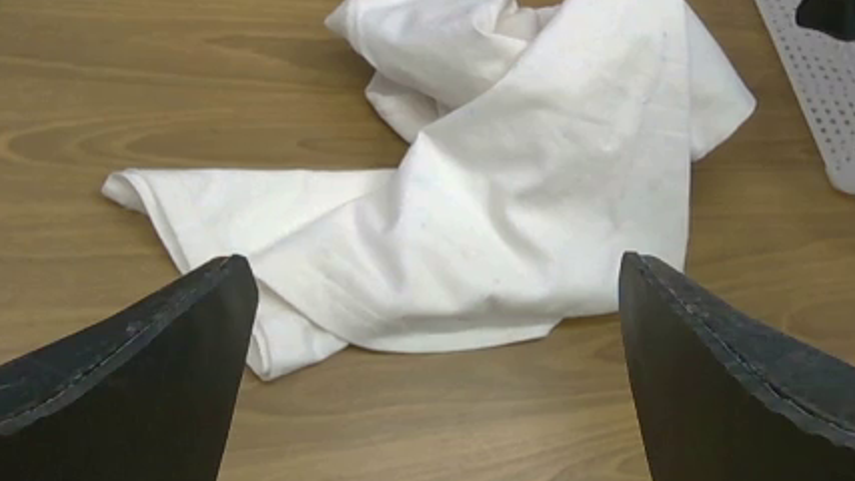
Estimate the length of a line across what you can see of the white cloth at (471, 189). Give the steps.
Real span ≈ 22.4 cm
Opposite edges: (335, 12), (568, 315)
Apparent span = √((568 − 335)² + (315 − 12)²) = 382 px
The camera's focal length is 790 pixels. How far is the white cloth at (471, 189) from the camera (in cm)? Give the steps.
Distance = focal length × real span ÷ apparent span = 790 × 22.4 ÷ 382 = 46.3 cm
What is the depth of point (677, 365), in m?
0.11
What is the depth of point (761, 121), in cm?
63.5
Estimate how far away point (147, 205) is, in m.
0.40
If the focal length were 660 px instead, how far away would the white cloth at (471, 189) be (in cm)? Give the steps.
Distance = focal length × real span ÷ apparent span = 660 × 22.4 ÷ 382 = 38.7 cm
